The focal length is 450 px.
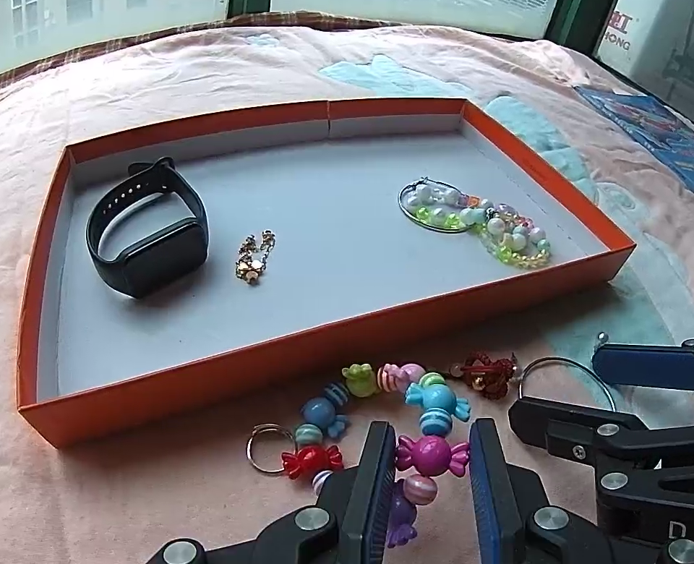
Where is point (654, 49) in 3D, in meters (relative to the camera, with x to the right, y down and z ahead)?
(0.710, -0.601, 0.787)

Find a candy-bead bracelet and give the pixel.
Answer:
(434,455)

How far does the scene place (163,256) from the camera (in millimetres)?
188

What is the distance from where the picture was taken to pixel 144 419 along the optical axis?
5.71 inches

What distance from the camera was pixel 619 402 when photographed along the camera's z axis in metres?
0.169

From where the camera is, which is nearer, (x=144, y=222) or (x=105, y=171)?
(x=144, y=222)

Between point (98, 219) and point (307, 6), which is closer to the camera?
point (98, 219)

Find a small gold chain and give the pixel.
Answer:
(254, 257)

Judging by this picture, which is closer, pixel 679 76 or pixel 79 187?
pixel 79 187

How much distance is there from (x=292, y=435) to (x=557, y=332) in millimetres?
134

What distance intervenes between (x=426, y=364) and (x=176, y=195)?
0.175 meters

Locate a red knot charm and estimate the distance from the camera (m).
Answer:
(488, 374), 0.165 m

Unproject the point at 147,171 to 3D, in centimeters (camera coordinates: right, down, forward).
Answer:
(-11.7, -6.4, 23.4)

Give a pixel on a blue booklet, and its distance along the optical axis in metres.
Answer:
(672, 139), 0.430 metres

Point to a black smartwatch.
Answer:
(144, 233)

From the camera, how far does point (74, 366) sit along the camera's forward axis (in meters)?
0.163

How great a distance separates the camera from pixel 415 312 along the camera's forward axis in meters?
0.165

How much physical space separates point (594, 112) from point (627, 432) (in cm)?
49.2

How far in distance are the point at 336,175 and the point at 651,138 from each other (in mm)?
398

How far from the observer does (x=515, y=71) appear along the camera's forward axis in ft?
1.692

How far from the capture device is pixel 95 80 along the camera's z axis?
0.383 m

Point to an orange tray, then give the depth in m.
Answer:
(318, 345), 0.156 m

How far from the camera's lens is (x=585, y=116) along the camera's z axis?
1.438 feet
